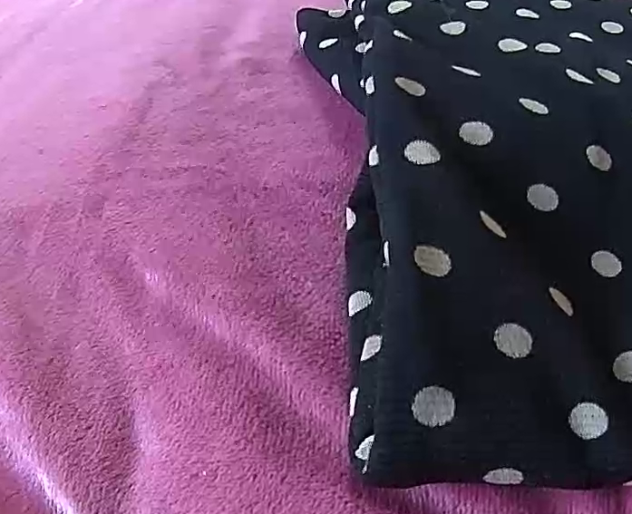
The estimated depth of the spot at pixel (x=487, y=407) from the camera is 0.11 m.
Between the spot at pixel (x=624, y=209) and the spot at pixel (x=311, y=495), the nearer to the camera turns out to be the spot at pixel (x=311, y=495).
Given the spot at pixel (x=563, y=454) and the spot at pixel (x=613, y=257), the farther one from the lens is the spot at pixel (x=613, y=257).
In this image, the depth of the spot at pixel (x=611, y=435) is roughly 0.10 m.
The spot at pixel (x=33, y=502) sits 0.13 m from the camera.
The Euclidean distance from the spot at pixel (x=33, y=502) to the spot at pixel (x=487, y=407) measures 0.12 m.
